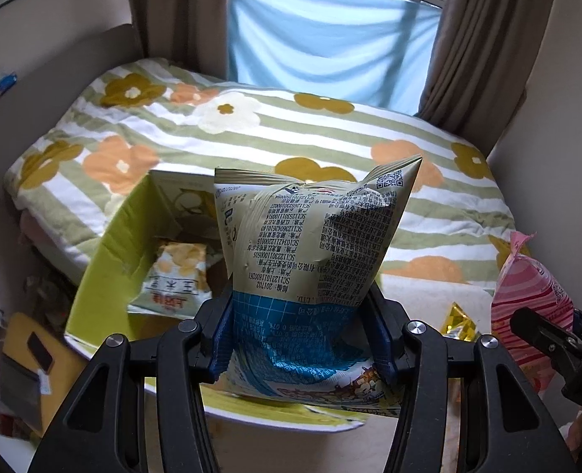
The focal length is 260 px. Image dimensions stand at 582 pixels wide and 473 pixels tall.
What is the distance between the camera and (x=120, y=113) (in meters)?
0.770

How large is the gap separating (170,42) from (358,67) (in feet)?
3.462

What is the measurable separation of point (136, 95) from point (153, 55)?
0.426m

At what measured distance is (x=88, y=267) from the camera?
22.0 cm

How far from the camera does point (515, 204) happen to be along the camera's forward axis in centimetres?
86.8

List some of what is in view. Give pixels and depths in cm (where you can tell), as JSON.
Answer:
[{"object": "gold wrapper", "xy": [458, 325], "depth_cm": 32.2}, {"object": "pale tabletop", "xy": [311, 455]}, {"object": "small popcorn packet", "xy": [175, 279], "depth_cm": 29.6}, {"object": "bed", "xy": [261, 132], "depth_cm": 86.8}, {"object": "pink striped bag", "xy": [529, 304]}, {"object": "yellow-green cardboard box", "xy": [106, 258], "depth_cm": 25.0}]

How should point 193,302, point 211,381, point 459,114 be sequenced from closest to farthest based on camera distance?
point 211,381 → point 193,302 → point 459,114

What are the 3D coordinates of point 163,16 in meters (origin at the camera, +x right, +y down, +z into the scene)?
(-0.690, -1.102, 0.843)

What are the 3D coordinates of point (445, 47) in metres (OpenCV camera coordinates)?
(0.701, -0.840, 0.779)

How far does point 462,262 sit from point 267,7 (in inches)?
55.36

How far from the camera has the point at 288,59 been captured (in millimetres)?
1159

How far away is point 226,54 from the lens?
1.112 metres

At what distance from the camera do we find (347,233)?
0.274ft

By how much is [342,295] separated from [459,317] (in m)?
0.365

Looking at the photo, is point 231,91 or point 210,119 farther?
point 231,91

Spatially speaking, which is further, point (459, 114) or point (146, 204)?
point (459, 114)

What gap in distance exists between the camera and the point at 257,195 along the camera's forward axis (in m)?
0.103

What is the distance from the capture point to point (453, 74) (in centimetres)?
86.6
